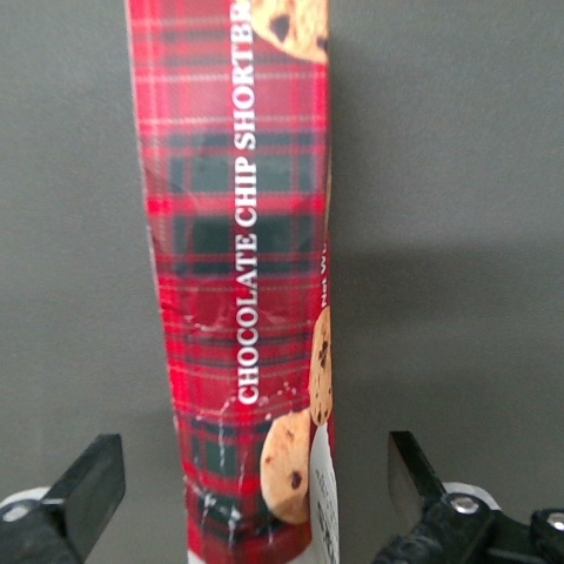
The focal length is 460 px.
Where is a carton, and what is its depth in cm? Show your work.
Location: (252, 470)
Endpoints: (156, 282), (327, 280)
Size in pixels = sqrt((327 - 156)^2 + (282 - 280)^2) = 171 px
Real size: about 3.8 cm
Distance = focal length * real size / size in pixels = 460 * 3.8 / 171 = 10.2 cm
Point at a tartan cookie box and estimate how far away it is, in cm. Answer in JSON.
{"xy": [241, 293], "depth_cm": 9.5}
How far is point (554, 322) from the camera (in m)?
0.18
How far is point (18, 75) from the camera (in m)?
0.17
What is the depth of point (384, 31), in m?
0.16
